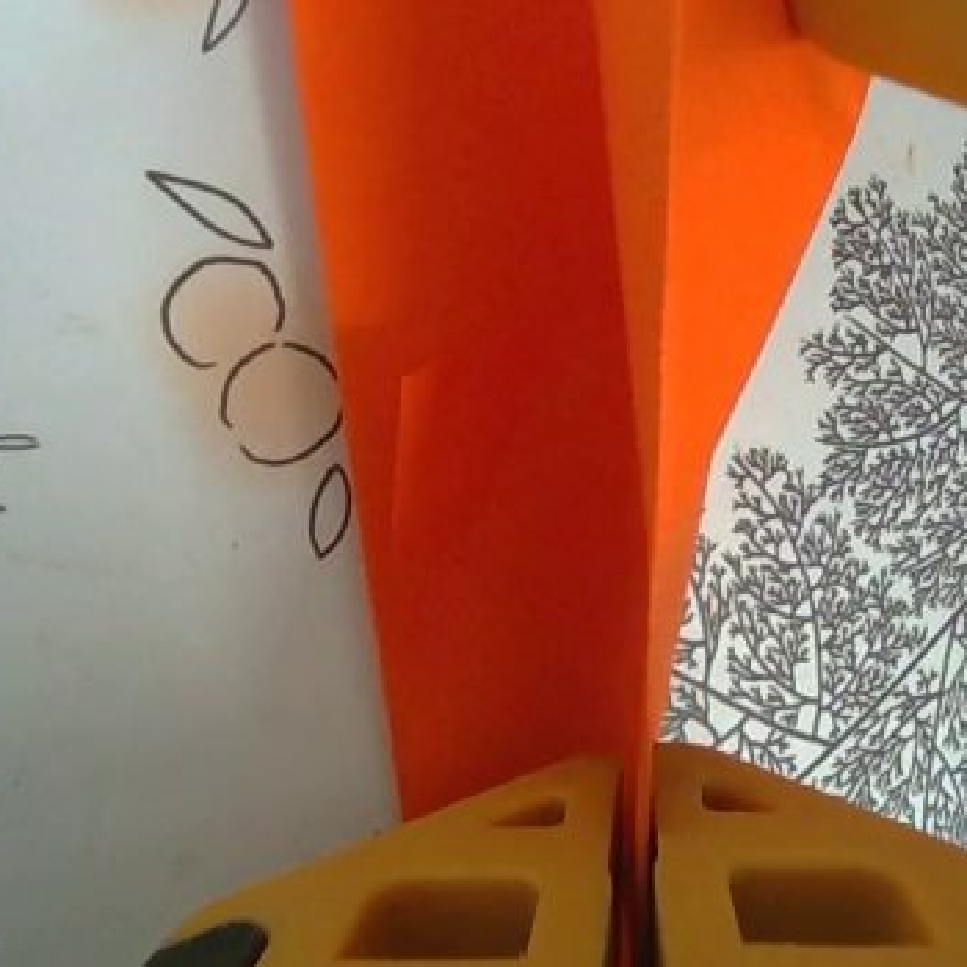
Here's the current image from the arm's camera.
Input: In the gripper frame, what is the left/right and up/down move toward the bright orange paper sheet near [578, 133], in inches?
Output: 0.2 to the left, 2.1 up
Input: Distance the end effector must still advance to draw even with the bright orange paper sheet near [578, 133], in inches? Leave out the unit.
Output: 0.7
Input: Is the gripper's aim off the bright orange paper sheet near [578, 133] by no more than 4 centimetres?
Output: nope
